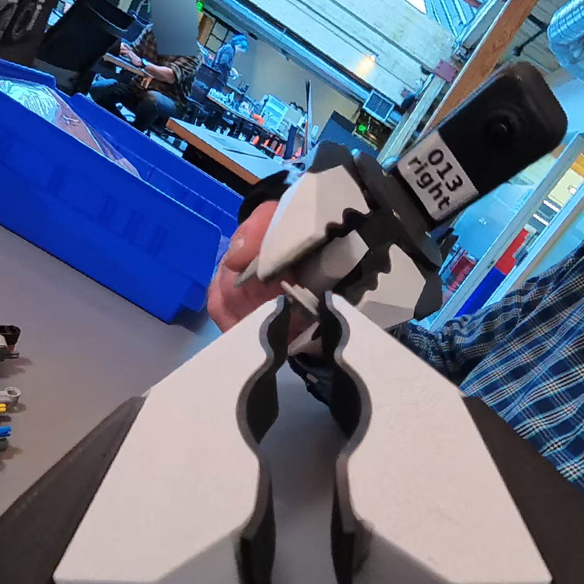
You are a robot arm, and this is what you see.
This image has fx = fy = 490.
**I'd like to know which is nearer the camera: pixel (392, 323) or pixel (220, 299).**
pixel (392, 323)

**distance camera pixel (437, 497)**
71 millimeters

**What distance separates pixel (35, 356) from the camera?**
310 millimeters

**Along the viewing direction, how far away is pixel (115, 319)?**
405 millimeters

